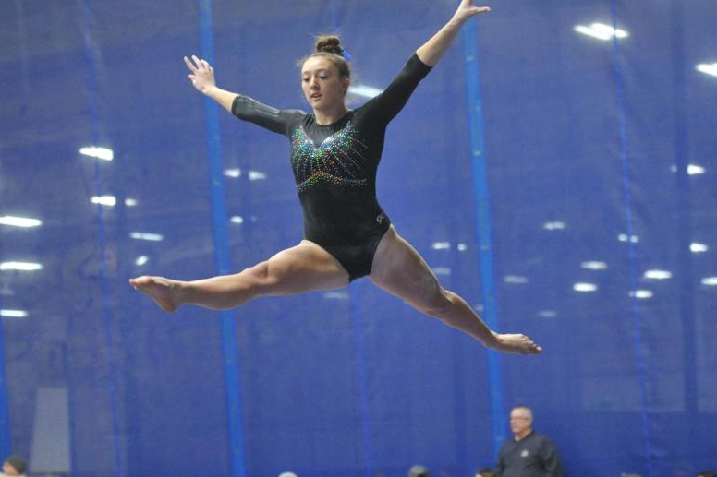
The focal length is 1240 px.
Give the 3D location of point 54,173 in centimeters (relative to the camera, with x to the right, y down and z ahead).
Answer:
(-292, -62, 1182)

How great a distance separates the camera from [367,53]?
35.0ft

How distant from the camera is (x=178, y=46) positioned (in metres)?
11.4

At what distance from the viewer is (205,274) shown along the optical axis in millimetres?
11155

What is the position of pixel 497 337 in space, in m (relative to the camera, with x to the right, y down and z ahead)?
(0.63, 0.45, 5.60)

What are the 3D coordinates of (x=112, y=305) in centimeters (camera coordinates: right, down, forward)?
(-230, 63, 1152)

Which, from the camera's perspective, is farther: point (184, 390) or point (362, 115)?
point (184, 390)

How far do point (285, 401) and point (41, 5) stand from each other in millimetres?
4591

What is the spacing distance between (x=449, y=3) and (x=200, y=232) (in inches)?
120

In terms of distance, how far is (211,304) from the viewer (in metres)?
4.63

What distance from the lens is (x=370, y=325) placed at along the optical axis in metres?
10.6

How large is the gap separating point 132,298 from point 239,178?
1.56m

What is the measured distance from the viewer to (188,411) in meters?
11.2

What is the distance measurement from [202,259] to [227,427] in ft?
5.00

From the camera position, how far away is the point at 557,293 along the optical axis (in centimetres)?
994

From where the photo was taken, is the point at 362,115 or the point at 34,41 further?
the point at 34,41

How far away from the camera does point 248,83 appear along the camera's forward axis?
1109cm

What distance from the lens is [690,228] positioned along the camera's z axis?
9502 millimetres

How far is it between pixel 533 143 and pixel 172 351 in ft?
12.5

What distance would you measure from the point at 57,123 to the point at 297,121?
7.16m

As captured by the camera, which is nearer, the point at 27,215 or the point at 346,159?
the point at 346,159

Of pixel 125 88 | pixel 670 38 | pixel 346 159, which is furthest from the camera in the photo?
pixel 125 88

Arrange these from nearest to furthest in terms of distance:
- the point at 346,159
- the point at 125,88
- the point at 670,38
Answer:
the point at 346,159 < the point at 670,38 < the point at 125,88
